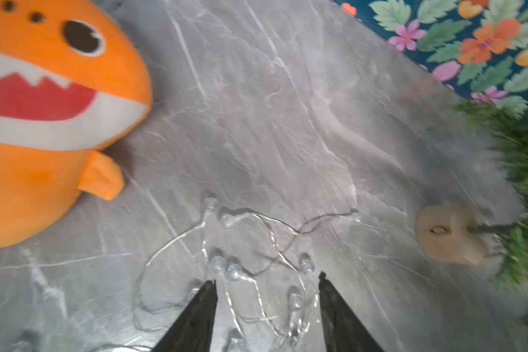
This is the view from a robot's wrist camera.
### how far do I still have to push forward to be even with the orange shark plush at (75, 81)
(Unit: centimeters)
Looks like 8.7 cm.

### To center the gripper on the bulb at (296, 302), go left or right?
Right.

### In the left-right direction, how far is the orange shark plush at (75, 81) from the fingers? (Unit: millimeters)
It comes to 134 mm to the left.

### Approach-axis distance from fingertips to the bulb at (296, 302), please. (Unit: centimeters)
It's 8.2 cm.

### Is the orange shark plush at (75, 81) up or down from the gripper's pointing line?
Move up.

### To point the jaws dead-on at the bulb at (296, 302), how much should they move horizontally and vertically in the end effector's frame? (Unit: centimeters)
Move 3.1 cm to the right and 13.8 cm down.

